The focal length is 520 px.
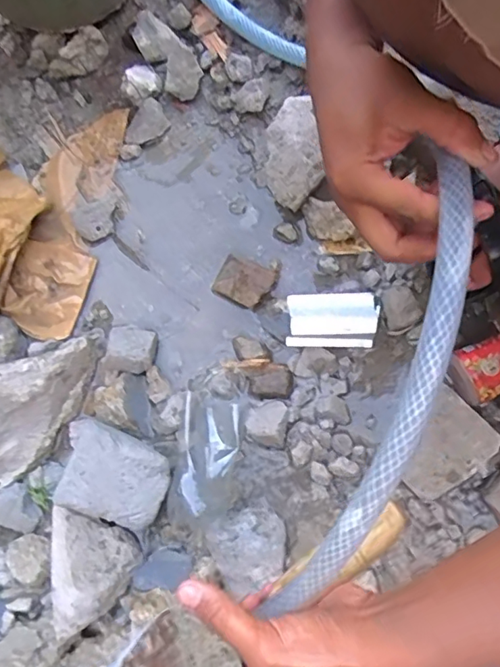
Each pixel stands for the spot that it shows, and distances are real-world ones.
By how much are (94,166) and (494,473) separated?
0.546 meters

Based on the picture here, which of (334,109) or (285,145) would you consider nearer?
(334,109)

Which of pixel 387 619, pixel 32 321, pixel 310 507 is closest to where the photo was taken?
pixel 387 619

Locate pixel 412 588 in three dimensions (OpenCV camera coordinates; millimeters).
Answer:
(97, 151, 312)

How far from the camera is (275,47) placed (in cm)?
58.5

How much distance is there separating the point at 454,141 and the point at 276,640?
0.298 meters

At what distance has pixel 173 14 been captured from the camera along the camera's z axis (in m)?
0.619

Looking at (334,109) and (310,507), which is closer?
(334,109)

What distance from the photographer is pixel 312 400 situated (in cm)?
55.1

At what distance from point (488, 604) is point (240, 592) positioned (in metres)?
0.289

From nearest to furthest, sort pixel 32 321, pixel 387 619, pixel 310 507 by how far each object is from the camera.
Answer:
1. pixel 387 619
2. pixel 310 507
3. pixel 32 321

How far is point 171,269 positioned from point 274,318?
13.0cm

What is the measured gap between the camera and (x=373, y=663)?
28.4 centimetres

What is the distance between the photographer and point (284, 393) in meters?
0.550

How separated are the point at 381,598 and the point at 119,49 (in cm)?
63.6

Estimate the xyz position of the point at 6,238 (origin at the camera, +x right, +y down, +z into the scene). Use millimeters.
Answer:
(-262, -102, 564)

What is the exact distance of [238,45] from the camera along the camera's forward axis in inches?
23.83

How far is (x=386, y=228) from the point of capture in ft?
1.082

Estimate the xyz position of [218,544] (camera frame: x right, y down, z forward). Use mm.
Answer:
(-32, 211, 526)

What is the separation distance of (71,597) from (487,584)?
390 mm

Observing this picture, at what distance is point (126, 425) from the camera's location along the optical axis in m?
0.561

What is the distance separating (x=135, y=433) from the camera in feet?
1.852

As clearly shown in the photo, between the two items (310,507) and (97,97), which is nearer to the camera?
(310,507)
